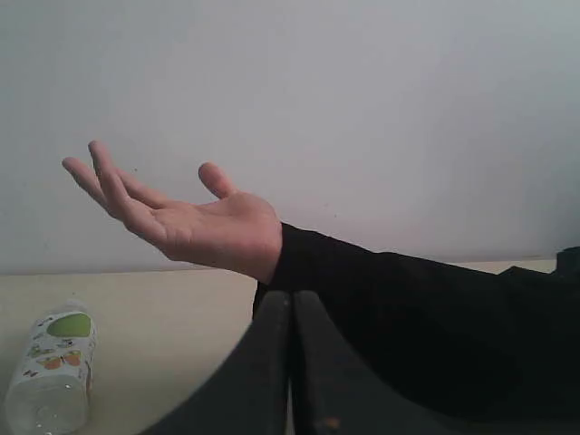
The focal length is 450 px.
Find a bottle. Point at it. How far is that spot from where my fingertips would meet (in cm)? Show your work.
Where the fingertips would meet: at (286, 317), depth ≈ 12.0 cm
Bottle: at (47, 398), depth ≈ 37.8 cm
Forward = object depth - fingertip depth = 37.8 - 12.0 = 25.8 cm
Right of the fingertips ≈ -20.2 cm
Down from the fingertips ≈ 13.5 cm
Straight-line distance = √(forward² + right² + down²) = √(25.8² + (-20.2)² + 13.5²) = 35.4 cm
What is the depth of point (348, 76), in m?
0.61
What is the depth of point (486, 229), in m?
0.70
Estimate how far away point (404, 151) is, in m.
0.65
